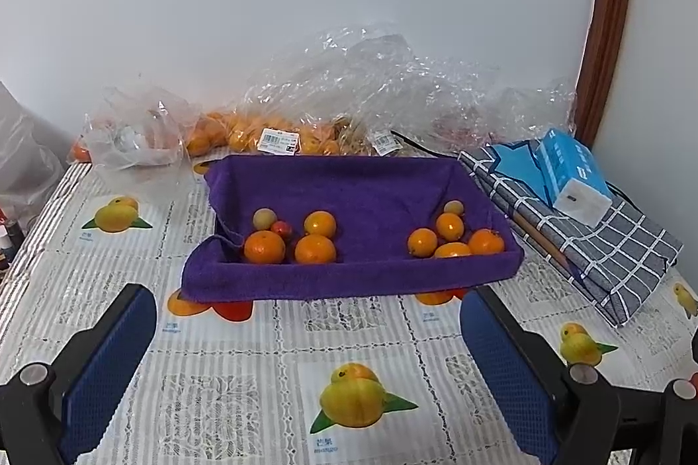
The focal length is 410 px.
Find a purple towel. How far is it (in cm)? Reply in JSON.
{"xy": [379, 200], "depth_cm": 52.4}
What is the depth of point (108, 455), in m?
0.221
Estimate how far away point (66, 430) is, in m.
0.055
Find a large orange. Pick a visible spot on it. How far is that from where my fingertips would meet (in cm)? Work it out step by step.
Where the fingertips would meet: at (307, 282), depth ≈ 13.1 cm
Large orange: at (265, 248), depth ≈ 39.6 cm
Forward = object depth - fingertip depth = 39.6 - 13.1 = 26.5 cm
Right of the fingertips ≈ -4.2 cm
Down from the fingertips ≈ 3.6 cm
Straight-line distance = √(forward² + right² + down²) = √(26.5² + (-4.2)² + 3.6²) = 27.1 cm
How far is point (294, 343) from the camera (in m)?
0.337
